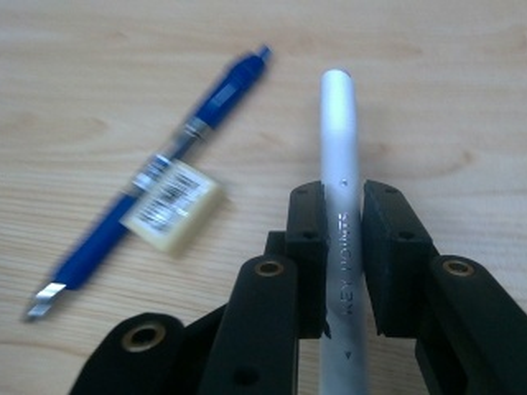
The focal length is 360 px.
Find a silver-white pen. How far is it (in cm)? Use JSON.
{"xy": [341, 148], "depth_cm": 11.2}
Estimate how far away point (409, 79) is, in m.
0.16
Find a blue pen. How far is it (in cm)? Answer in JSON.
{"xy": [206, 116], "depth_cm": 15.4}
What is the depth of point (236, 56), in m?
0.18
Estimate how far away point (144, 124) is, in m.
0.17
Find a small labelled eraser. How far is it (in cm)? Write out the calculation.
Location: (170, 204)
Edges: (148, 241), (203, 173)
Size in pixels = √((203 - 148)² + (241 - 173)²) = 87 px
Real size ≈ 3.1 cm
Distance from the camera = focal length × real size / size in pixels = 360 × 3.1 / 87 = 12.8 cm
